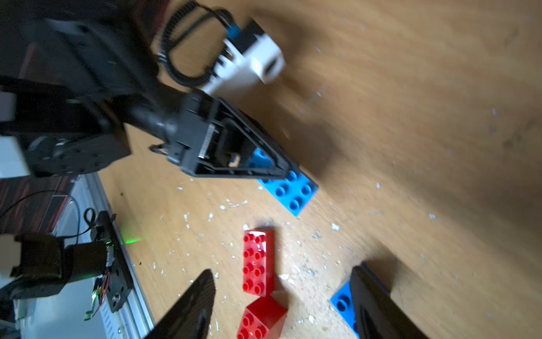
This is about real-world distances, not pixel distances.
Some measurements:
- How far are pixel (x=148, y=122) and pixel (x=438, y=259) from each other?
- About 28.3 cm
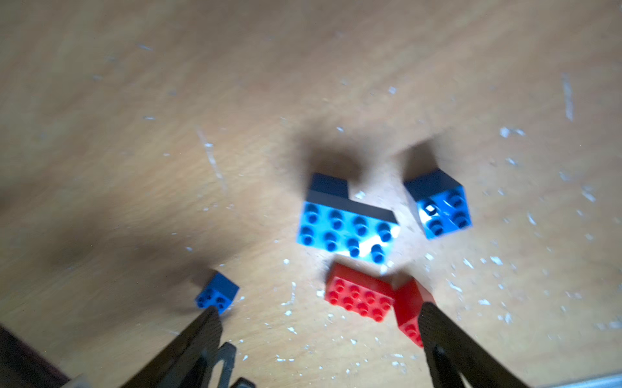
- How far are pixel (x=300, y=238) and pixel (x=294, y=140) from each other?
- About 7.9 cm
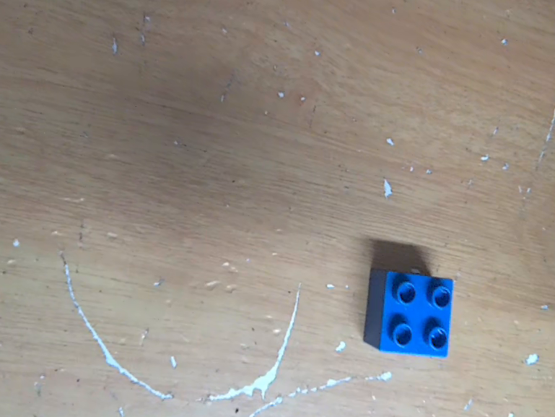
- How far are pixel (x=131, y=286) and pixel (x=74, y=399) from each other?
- About 4.7 cm
